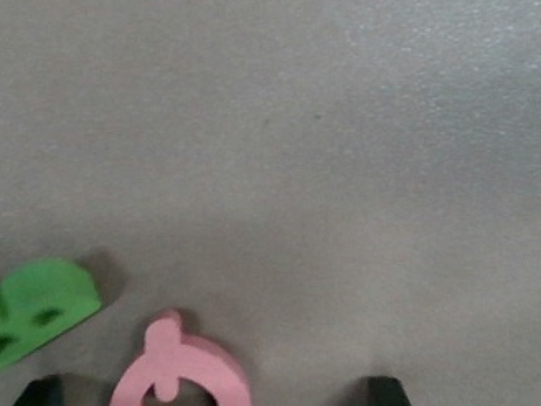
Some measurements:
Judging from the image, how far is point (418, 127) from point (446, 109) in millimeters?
Somewhere around 8 mm.

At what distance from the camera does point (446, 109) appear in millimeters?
Roughly 150 mm.

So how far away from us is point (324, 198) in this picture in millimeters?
About 151 mm from the camera.

